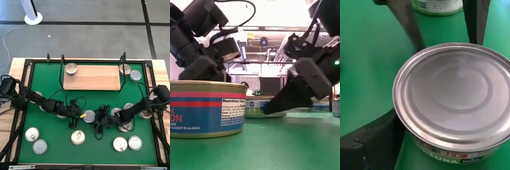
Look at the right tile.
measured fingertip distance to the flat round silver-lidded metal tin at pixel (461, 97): 2.4 cm
